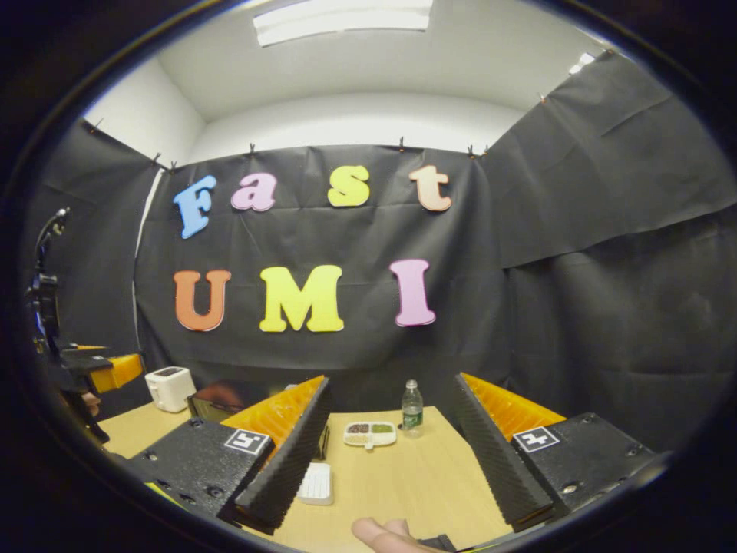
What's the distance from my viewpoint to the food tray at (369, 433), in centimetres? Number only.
62.5

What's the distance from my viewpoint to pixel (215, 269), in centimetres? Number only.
97.4

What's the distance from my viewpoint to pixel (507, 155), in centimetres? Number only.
94.2

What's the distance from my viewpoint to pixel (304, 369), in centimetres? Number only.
93.3

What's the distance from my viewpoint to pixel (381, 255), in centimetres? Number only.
109.9

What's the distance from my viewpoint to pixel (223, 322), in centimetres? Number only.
92.7

